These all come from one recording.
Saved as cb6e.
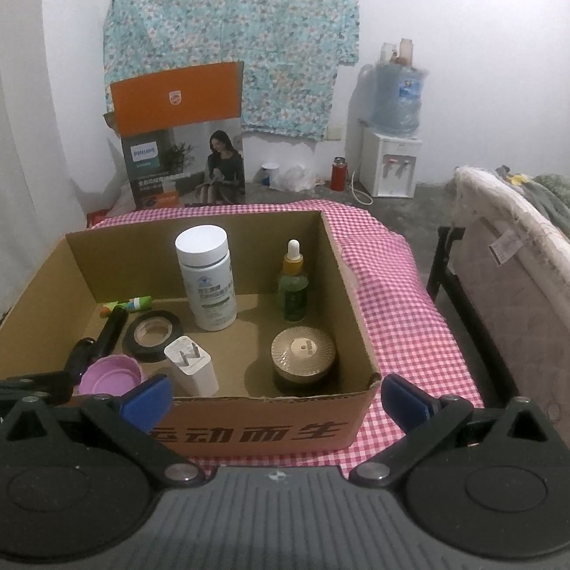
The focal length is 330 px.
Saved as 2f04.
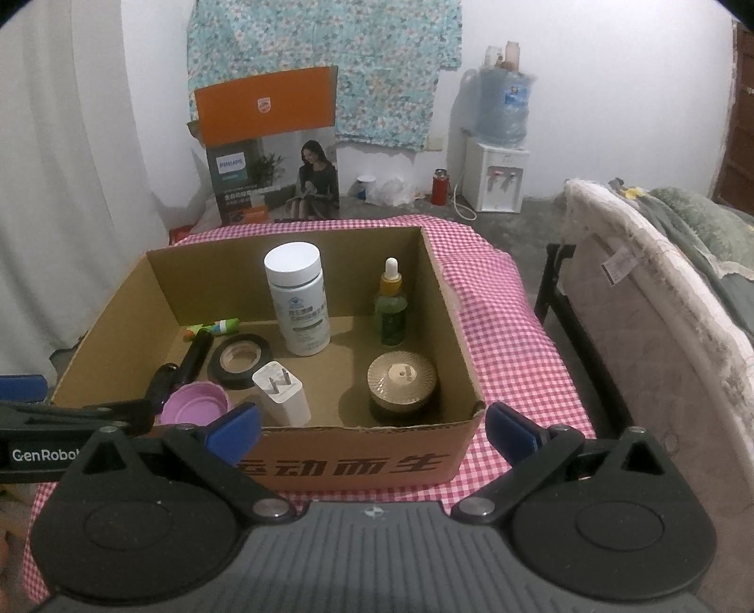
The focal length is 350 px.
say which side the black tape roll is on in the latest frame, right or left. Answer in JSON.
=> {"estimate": "left"}
